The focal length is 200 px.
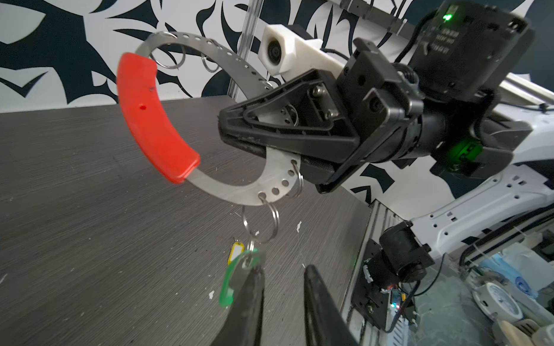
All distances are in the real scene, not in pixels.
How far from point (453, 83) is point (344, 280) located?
0.400m

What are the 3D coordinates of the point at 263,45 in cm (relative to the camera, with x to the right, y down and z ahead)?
(-1.2, -11.2, 18.2)

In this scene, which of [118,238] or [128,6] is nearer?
[118,238]

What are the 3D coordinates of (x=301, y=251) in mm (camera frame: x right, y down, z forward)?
(56, 159, 441)

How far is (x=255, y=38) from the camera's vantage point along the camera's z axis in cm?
76.7

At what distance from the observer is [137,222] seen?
353mm

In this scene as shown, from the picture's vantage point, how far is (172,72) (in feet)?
2.105

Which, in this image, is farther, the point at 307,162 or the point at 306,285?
the point at 307,162

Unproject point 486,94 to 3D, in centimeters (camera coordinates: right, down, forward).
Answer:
(17.2, -6.0, 15.6)

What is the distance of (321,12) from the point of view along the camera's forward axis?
61.4 cm

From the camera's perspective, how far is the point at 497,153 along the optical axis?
17.1cm

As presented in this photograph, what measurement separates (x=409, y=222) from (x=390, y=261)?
0.259 feet

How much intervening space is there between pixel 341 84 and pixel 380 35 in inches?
22.61

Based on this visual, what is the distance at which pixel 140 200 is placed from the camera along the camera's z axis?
15.01 inches

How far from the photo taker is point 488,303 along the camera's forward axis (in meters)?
0.507

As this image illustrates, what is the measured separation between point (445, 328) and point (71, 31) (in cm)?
99.9

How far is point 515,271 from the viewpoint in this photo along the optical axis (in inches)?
23.18

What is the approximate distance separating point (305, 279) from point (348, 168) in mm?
87

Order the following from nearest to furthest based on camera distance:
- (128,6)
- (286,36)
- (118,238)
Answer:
(286,36), (118,238), (128,6)

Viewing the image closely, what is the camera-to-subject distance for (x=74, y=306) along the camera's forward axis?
0.844 feet

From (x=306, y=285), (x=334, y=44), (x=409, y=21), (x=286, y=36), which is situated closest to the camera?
(x=306, y=285)

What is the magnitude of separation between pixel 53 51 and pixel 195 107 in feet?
1.081
